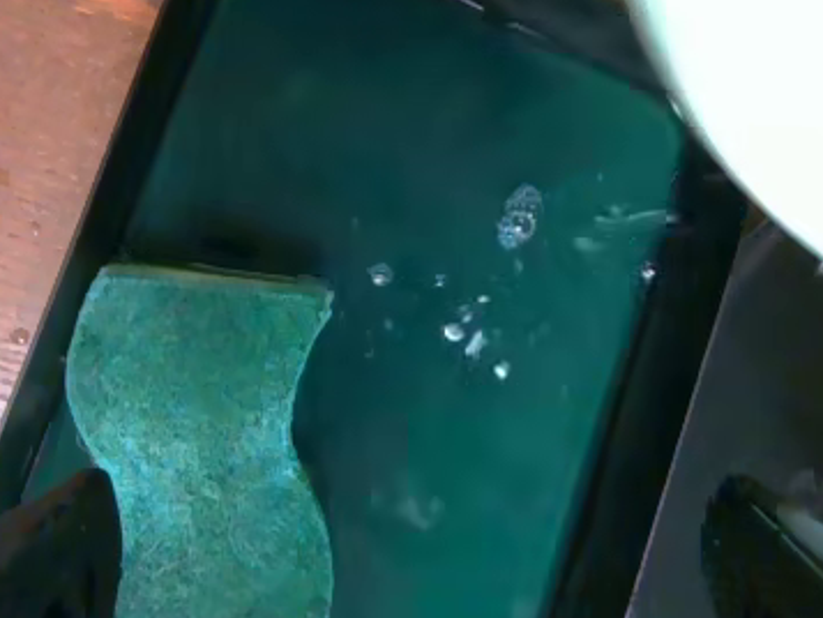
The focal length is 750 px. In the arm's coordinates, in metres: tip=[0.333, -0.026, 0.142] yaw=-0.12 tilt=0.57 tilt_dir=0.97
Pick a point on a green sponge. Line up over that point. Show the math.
Green sponge: at (190, 347)
Where the gripper would land: (287, 382)
Offset right in the picture: about -0.027 m
Offset up in the picture: about 0.011 m
Picture right, in the arm's axes = (cos(yaw), sin(yaw)) = (cos(-0.12), sin(-0.12)) = (0.993, -0.120)
Picture up, in the arm's axes = (-sin(yaw), cos(yaw)) = (0.120, 0.993)
Move = offset right * picture right + offset up * picture up = -0.027 * (0.993, -0.120) + 0.011 * (0.120, 0.993) = (-0.025, 0.014) m
Target = tip + move = (0.333, -0.026) + (-0.025, 0.014) = (0.308, -0.012) m
Length of the move = sqrt((-0.025)^2 + 0.014^2) = 0.029 m
Lined up to begin with (within 0.02 m)? 0.029 >= 0.02, so no
